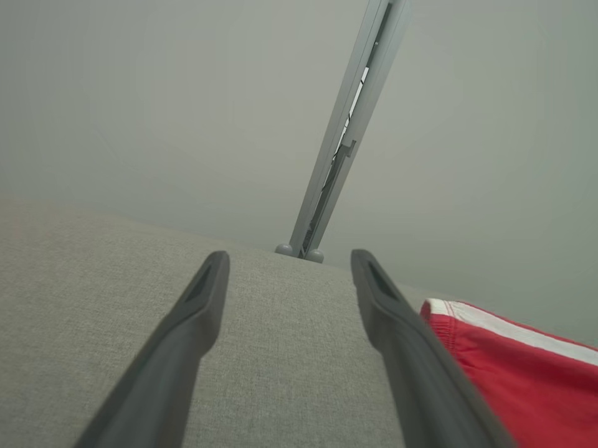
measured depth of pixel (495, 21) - 54 cm
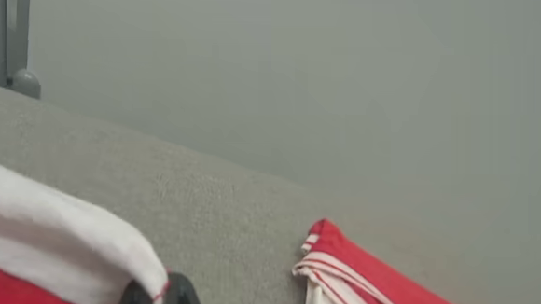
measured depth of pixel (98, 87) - 64 cm
